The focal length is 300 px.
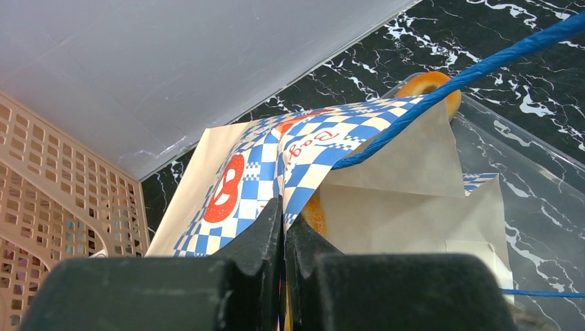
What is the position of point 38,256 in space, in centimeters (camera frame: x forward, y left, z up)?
(37.2, 31.5, -11.1)

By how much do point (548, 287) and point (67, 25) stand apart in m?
0.619

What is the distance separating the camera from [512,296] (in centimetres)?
30.8

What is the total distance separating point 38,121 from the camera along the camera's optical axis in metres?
0.373

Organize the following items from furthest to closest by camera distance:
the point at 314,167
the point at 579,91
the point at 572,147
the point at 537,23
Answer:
the point at 537,23
the point at 579,91
the point at 572,147
the point at 314,167

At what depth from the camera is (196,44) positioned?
450 mm

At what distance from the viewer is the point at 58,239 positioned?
415 mm

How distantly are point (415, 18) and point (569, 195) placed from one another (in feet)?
1.240

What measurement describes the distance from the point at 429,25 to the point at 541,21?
160 millimetres

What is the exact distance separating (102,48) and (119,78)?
0.153ft

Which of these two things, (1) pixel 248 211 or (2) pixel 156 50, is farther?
(2) pixel 156 50

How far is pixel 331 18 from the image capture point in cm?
52.6

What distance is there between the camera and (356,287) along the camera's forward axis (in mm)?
31

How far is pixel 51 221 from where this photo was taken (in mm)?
416

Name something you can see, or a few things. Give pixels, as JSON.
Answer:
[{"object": "round red-orange pretzel-like logo", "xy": [227, 189]}, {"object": "tan kraft paper bag", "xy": [407, 158]}]

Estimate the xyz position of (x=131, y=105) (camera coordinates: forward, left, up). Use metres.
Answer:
(0.467, 0.246, 0.100)

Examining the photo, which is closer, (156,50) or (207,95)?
(156,50)

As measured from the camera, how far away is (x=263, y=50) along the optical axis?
0.509 metres
